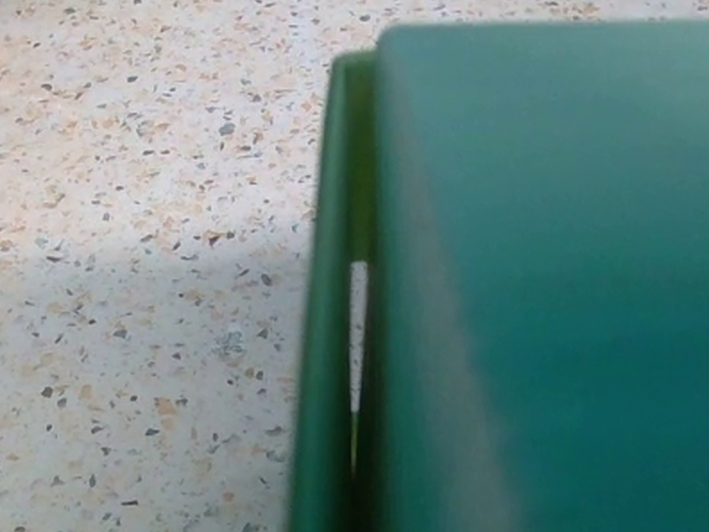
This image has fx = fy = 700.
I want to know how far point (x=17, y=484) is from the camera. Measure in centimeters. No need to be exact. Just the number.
13
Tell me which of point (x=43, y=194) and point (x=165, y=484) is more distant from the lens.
point (x=43, y=194)
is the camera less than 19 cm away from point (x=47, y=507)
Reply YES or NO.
YES
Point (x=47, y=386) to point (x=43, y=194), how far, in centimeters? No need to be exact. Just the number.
6
